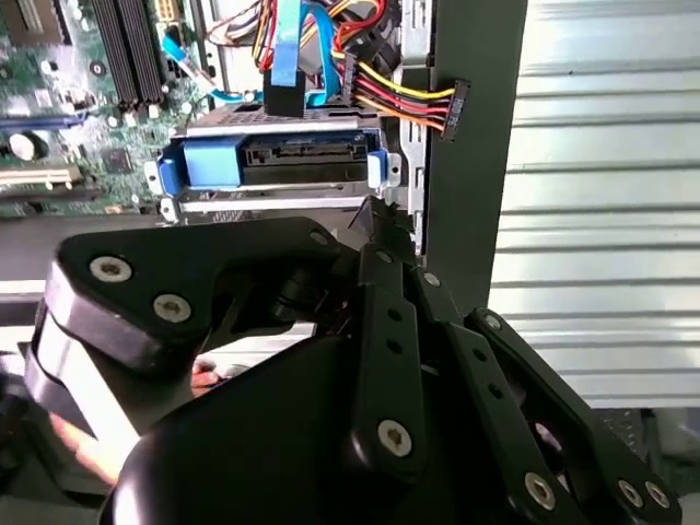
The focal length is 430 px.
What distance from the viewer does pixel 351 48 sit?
179 mm

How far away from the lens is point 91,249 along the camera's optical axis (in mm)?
73

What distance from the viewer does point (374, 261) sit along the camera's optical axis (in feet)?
0.387

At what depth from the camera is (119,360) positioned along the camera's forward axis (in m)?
0.067

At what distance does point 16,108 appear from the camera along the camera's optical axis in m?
0.343

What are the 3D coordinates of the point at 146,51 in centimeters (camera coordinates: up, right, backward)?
(15.3, -14.9, -31.5)

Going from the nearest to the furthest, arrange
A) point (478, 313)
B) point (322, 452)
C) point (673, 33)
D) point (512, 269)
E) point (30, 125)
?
point (322, 452)
point (478, 313)
point (673, 33)
point (30, 125)
point (512, 269)

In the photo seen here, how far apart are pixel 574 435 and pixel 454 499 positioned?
1.65 inches

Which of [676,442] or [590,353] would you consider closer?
[590,353]

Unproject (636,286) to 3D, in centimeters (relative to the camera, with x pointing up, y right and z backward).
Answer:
(-2.6, 28.8, -42.9)

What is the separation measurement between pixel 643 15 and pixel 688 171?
0.140m

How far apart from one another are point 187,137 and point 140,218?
0.184 meters

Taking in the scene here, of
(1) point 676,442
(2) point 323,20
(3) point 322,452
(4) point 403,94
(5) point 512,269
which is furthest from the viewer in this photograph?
(1) point 676,442

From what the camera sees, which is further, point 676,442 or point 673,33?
point 676,442

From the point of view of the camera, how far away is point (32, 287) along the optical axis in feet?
0.809

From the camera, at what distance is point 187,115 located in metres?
0.342

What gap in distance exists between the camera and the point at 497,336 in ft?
0.383

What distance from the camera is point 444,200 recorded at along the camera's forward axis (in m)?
0.209

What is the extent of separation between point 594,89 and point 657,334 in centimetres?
27.8

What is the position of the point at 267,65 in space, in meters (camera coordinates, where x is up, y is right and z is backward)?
(0.128, -0.053, -0.283)

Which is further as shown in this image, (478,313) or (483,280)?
(483,280)

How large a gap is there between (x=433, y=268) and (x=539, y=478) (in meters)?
0.160

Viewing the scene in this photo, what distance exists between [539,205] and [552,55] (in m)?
0.125
